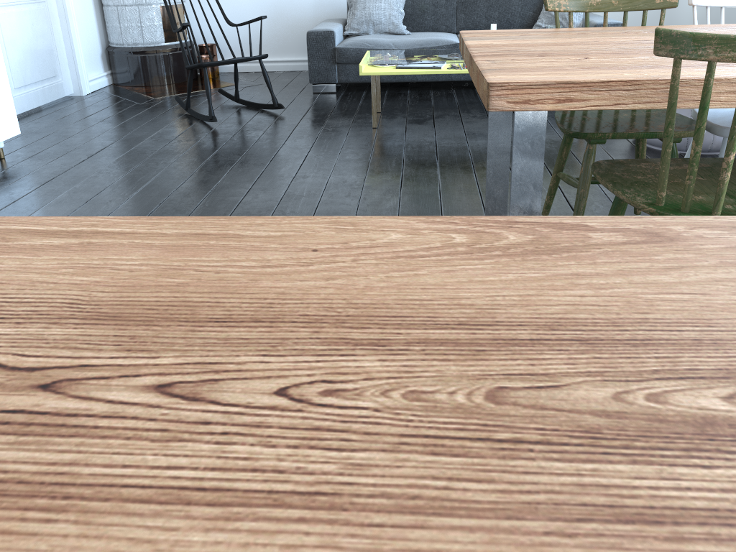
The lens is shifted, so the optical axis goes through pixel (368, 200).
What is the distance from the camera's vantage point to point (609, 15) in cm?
569

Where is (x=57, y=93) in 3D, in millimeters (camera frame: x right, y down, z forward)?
(-2443, -845, 4974)

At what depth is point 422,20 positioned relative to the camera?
17.7 ft

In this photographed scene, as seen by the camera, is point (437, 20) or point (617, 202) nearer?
point (617, 202)

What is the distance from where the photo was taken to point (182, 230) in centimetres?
20

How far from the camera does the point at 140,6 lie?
5326mm

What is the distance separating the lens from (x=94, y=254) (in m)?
0.19

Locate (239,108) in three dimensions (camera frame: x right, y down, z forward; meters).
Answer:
(-0.93, -0.67, 4.57)

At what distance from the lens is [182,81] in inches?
223

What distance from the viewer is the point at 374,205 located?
2.66 m

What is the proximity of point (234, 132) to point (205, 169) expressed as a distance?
0.75 meters

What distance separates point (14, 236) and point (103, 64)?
596 centimetres

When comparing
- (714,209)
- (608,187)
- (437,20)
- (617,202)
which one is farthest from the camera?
(437,20)

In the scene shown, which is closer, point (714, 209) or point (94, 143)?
point (714, 209)

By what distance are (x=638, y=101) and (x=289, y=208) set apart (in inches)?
64.5

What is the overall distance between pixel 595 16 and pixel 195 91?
3309 mm

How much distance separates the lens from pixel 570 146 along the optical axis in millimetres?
2297

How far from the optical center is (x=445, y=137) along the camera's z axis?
363 centimetres

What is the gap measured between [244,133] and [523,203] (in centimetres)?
254

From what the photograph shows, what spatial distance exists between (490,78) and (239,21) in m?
5.06

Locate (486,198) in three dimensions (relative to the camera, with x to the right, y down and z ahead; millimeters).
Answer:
(428, -9, 2292)

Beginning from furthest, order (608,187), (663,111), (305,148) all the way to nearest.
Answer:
(305,148) → (663,111) → (608,187)

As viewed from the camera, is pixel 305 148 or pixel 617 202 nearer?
pixel 617 202
